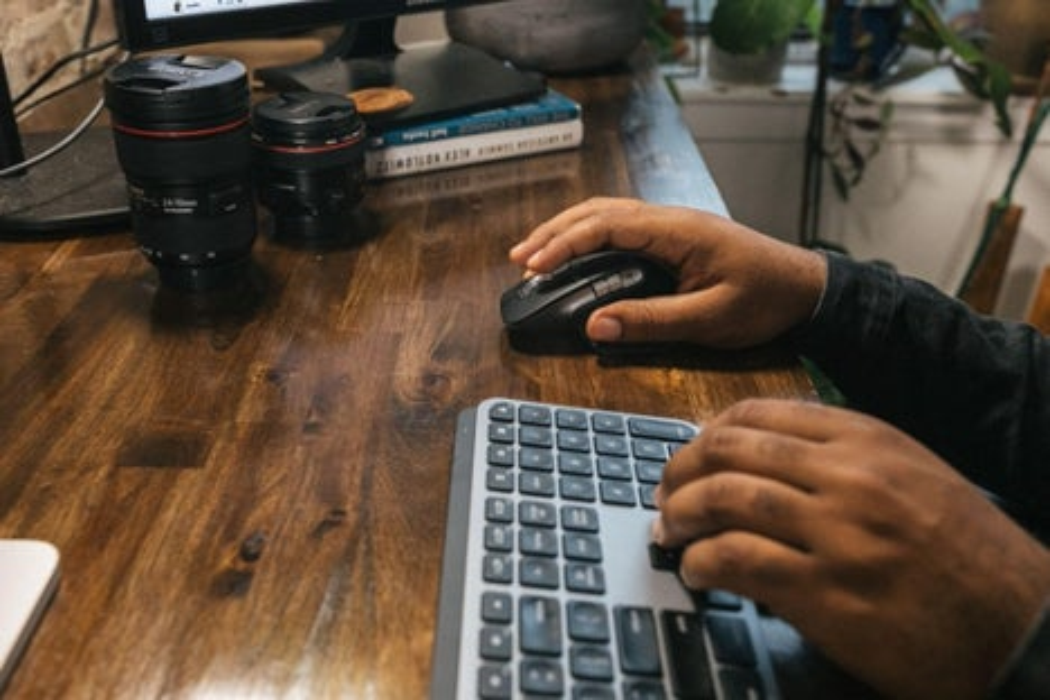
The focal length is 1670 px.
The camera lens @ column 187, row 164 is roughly 8 centimeters across.
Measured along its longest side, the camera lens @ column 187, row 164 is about 15 centimeters.
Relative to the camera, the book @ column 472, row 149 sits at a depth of 130 centimeters.
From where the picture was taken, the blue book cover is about 130 centimeters away.
